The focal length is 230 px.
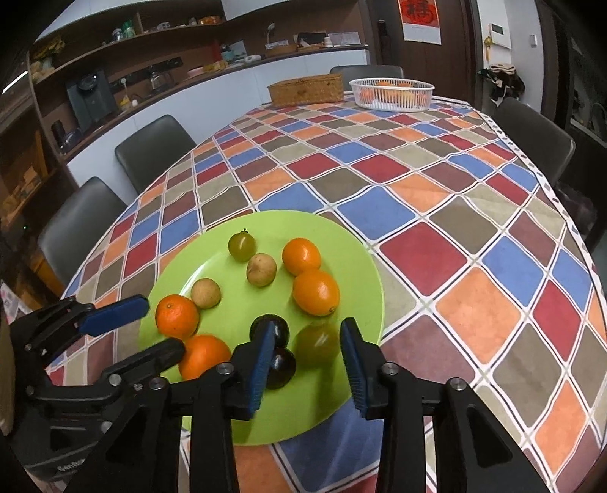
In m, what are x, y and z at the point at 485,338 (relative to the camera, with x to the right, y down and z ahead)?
(0.139, 0.060, 0.136)

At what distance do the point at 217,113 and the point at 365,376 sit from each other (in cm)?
157.4

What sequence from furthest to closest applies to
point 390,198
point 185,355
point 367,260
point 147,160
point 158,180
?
point 147,160, point 158,180, point 390,198, point 367,260, point 185,355

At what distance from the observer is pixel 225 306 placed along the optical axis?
19.6cm

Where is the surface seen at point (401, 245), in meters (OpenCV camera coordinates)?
(0.090, -0.015, 0.211)

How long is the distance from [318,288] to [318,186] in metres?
0.180

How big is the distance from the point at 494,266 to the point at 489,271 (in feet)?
0.034

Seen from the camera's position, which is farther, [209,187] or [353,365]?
[209,187]

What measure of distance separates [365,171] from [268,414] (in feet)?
1.011

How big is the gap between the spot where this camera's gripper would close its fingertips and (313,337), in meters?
0.013

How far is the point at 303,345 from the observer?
138mm

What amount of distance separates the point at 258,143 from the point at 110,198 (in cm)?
62.0

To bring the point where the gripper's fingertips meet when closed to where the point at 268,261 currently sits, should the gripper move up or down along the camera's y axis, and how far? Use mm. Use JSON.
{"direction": "up", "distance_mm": 37}

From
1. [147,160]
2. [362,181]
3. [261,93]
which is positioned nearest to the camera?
[362,181]

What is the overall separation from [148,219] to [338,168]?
0.347m

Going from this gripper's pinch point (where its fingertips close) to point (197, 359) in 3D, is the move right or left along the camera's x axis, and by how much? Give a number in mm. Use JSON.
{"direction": "left", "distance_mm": 68}

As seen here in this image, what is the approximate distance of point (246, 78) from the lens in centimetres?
132.0

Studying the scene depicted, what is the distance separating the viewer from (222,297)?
203mm

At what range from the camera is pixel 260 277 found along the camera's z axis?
0.190m

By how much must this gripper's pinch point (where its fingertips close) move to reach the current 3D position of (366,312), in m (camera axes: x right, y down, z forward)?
(0.040, -0.001, 0.026)

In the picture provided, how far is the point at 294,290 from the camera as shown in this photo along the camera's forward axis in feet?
0.559

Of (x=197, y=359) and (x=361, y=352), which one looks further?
(x=197, y=359)

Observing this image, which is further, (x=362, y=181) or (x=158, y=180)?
(x=158, y=180)

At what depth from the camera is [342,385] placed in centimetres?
12.6

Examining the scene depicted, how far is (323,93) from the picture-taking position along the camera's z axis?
2.056 ft

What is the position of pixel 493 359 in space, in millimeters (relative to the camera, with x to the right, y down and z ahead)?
(141, 74, 123)

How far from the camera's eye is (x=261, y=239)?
0.232 meters
